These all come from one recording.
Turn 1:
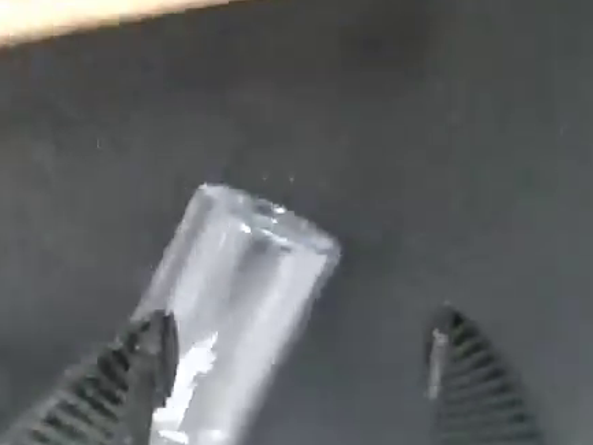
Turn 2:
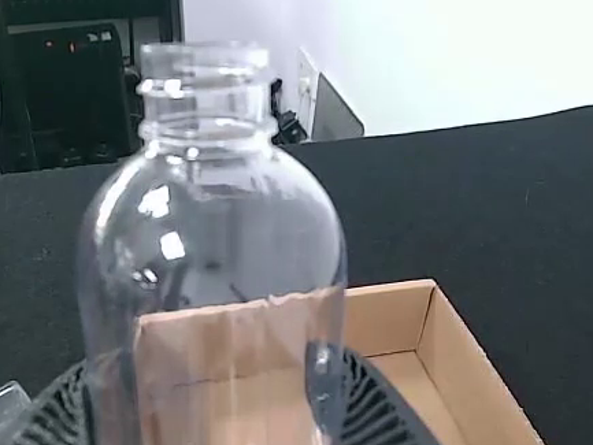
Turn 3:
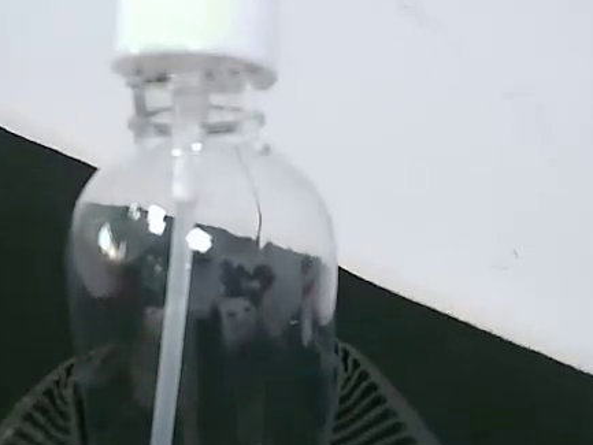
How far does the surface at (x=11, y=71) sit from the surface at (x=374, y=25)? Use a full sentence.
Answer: Taking depth into account, the surface at (x=374, y=25) and the surface at (x=11, y=71) are 20.3 centimeters apart.
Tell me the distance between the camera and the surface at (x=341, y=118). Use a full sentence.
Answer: The distance from the camera to the surface at (x=341, y=118) is 26.6 centimeters.
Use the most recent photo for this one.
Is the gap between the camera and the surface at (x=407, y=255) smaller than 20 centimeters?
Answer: no
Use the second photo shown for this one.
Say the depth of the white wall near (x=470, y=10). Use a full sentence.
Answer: The distance from the camera to the white wall near (x=470, y=10) is 77.5 centimeters.
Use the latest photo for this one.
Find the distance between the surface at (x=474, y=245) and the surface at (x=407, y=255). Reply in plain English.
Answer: Straight-line distance, the surface at (x=474, y=245) to the surface at (x=407, y=255): 2.8 centimeters.
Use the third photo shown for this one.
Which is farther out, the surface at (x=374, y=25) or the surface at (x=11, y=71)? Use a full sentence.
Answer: Of the surface at (x=374, y=25) and the surface at (x=11, y=71), the one with the larger depth is the surface at (x=11, y=71).
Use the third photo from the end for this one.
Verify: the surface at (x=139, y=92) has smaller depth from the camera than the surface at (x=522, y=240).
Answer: yes
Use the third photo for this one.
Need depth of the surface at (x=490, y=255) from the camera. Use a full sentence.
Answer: In camera coordinates, the surface at (x=490, y=255) has a depth of 25.8 centimeters.
